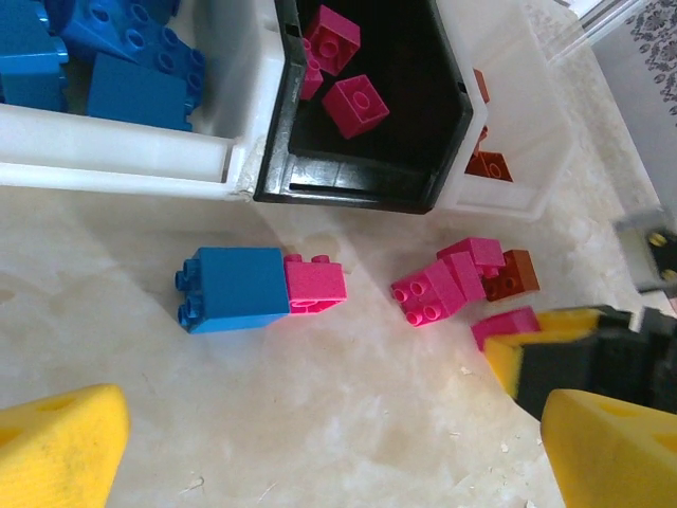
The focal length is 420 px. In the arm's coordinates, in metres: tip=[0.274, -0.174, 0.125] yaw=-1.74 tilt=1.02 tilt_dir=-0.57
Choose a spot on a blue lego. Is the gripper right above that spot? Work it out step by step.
Blue lego: pixel (235, 287)
Spot straight below the gripper: (193, 429)
Gap right in the image ≈ 0.000 m
Gap up in the image ≈ 0.056 m
Image right, in the arm's axes = (cos(yaw), sin(yaw)) = (cos(-1.74), sin(-1.74)) = (-0.168, -0.986)
Image up, in the arm's axes = (-sin(yaw), cos(yaw)) = (0.986, -0.168)
Move = gap right * image right + gap up * image up = 0.000 * (-0.168, -0.986) + 0.056 * (0.986, -0.168) = (0.055, -0.009) m
Goal = tip + move = (0.274, -0.174) + (0.055, -0.009) = (0.329, -0.183) m
Length of the move = sqrt(0.055^2 + (-0.009)^2) = 0.056 m
Lined up (within 0.02 m)? 0.056 >= 0.02, so no
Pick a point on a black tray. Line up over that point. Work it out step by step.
Black tray: pixel (360, 194)
Spot straight below the gripper: (193, 429)
Gap right in the image ≈ 0.062 m
Gap up in the image ≈ 0.123 m
Image right, in the arm's axes = (cos(yaw), sin(yaw)) = (cos(-1.74), sin(-1.74)) = (-0.168, -0.986)
Image up, in the arm's axes = (-sin(yaw), cos(yaw)) = (0.986, -0.168)
Move = gap right * image right + gap up * image up = 0.062 * (-0.168, -0.986) + 0.123 * (0.986, -0.168) = (0.111, -0.082) m
Goal = tip + move = (0.274, -0.174) + (0.111, -0.082) = (0.385, -0.256) m
Length of the move = sqrt(0.111^2 + (-0.082)^2) = 0.138 m
Lined up before moving (within 0.02 m)? 0.138 >= 0.02, so no
